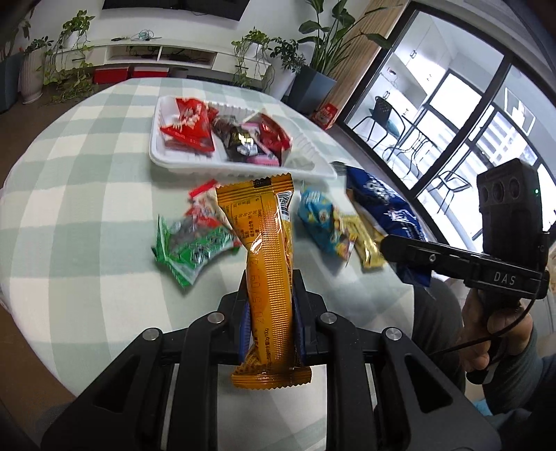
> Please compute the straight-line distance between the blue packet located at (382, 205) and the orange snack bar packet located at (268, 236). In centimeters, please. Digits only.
9.2
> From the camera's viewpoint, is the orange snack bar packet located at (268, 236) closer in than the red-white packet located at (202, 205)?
yes
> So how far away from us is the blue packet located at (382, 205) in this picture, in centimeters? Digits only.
14.1
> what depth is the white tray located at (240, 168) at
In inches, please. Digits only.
9.5
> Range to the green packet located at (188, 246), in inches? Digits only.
6.7
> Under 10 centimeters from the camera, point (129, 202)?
no
